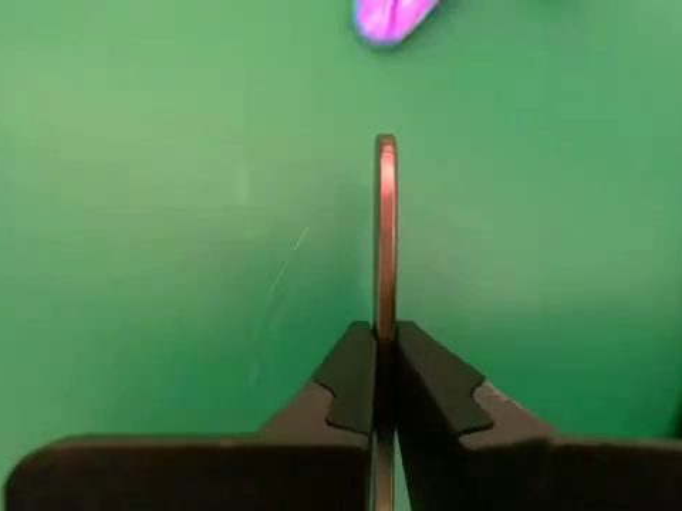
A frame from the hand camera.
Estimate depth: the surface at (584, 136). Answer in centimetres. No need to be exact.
14 centimetres

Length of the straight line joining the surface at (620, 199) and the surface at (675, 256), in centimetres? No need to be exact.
3 centimetres

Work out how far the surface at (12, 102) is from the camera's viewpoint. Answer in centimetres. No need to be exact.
12 centimetres

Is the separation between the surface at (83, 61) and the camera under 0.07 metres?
No

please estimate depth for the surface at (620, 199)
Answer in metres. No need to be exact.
0.15 metres

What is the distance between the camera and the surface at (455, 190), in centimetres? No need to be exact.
14 centimetres

